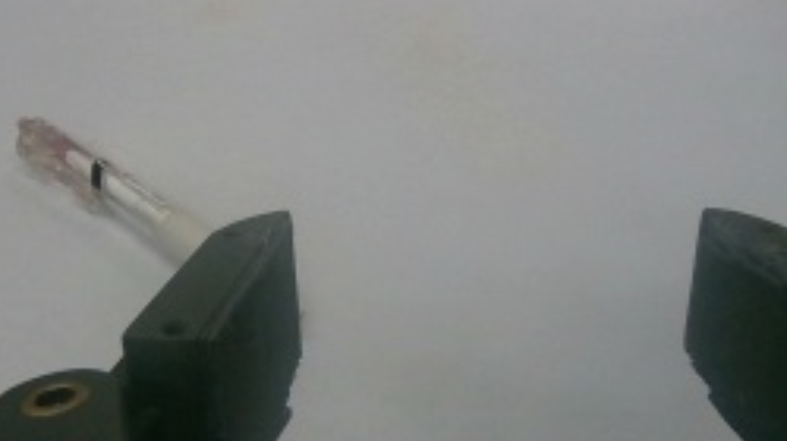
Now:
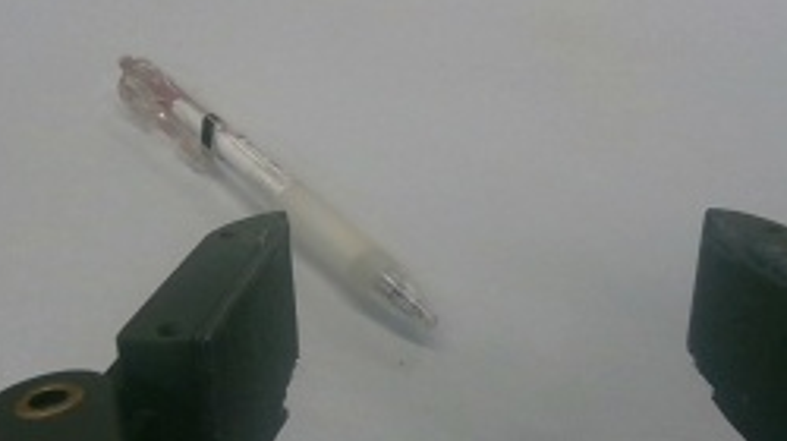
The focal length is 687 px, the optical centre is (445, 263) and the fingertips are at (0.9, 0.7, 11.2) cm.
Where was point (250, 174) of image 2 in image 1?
[136, 208]
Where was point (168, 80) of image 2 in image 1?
[62, 135]
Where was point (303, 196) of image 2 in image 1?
[185, 222]
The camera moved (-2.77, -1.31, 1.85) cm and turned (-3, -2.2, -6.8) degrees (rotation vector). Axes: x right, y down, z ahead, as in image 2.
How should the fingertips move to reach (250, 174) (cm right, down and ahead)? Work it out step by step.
Same point in image 1: (136, 208)
Lens distortion: small
With the camera's turn undone = (136, 208) rotated by (3, 2.2, 6.8) degrees = (176, 138)
Shift in x = 176 − 250 = -74 px
Pixels from centre = 176 − 445 = -269 px
Depth = (focal length × move right − pixels from centre × move ahead) / shift = (687 × (-2.77) − (-269) × 1.85) / (-74) = (-1902.99 − (-497.65)) / (-74) = -1405.34 / (-74) = 19.0 cm
Right of the camera = (x − centre x) × depth / focal length = (250 − 445) × 19.0 / 687 = -5.4 cm
Down from the camera = (y − centre y) × depth / focal length = (174 − 263) × 19.0 / 687 = -2.5 cm
Offset = (right, down, depth) − fingertips = (-5.4, -2.5, 19.0) − (0.9, 0.7, 11.2) = (-6.3, -3.2, 7.8) cm
Would the fingertips close on that exact spot? no
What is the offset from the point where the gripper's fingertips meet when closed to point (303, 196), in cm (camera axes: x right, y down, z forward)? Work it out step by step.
Same point in image 1: (185, 222)
Lens distortion: small
With the camera's turn undone = (185, 222) rotated by (3, 2.2, 6.8) degrees = (222, 158)
Shift in x = 222 − 303 = -81 px
Pixels from centre = 222 − 445 = -223 px
Depth = (focal length × move right − pixels from centre × move ahead) / shift = (687 × (-2.77) − (-223) × 1.85) / (-81) = (-1902.99 − (-412.55)) / (-81) = -1490.44 / (-81) = 18.4 cm
Right of the camera = (x − centre x) × depth / focal length = (303 − 445) × 18.4 / 687 = -3.8 cm
Down from the camera = (y − centre y) × depth / focal length = (196 − 263) × 18.4 / 687 = -1.8 cm
Offset = (right, down, depth) − fingertips = (-3.8, -1.8, 18.4) − (0.9, 0.7, 11.2) = (-4.7, -2.5, 7.2) cm
Would the fingertips close on that exact spot? no
